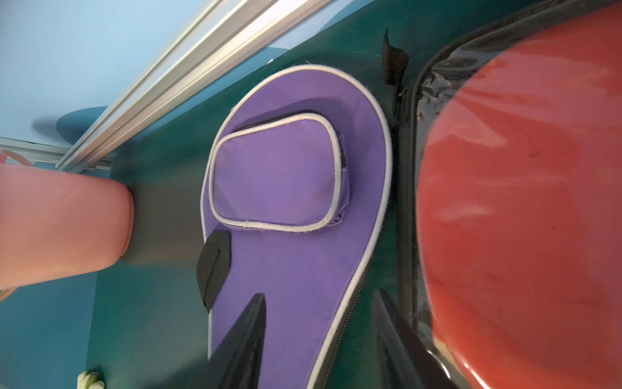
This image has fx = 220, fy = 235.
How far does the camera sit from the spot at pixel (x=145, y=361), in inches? Approx. 12.8 inches.
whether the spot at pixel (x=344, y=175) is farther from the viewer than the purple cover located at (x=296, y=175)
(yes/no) No.
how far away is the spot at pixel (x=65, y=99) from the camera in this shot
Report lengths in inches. Approx. 13.9 inches.
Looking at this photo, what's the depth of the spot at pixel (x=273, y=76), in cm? Approx. 19.4 centimetres.
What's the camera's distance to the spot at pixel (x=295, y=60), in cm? Approx. 21.4 centimetres.
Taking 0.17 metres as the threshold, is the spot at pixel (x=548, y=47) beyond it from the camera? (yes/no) No.
